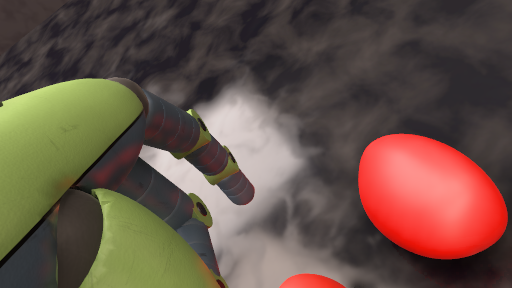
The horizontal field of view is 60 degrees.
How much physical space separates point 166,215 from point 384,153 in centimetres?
12.7

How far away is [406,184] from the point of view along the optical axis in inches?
8.62

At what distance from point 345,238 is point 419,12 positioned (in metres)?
0.19

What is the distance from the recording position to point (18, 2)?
57.68 inches

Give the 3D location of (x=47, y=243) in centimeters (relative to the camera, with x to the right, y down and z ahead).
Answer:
(-3.2, 1.5, 6.9)

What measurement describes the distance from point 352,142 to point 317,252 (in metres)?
0.08

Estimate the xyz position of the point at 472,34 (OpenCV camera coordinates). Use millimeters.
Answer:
(151, -76, 312)

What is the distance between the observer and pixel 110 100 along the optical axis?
106mm

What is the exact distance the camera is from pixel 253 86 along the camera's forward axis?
1.327 ft

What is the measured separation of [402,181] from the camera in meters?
0.22

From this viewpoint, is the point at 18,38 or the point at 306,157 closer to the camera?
the point at 306,157

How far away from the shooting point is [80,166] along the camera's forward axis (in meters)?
0.08

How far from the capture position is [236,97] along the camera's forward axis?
1.341 ft

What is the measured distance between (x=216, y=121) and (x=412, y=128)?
0.580 feet

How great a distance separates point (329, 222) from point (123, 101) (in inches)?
8.14

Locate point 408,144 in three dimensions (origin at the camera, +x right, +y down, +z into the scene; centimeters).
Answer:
(7.8, 0.0, 22.9)

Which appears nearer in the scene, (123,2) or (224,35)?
(224,35)

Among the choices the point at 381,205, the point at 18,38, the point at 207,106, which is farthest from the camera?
the point at 18,38

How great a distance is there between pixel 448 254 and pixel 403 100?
0.428ft

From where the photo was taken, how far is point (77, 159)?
0.276ft

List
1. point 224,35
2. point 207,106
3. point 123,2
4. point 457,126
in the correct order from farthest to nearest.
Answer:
point 123,2, point 224,35, point 207,106, point 457,126

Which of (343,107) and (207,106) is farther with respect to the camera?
(207,106)

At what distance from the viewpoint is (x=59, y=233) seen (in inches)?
2.90
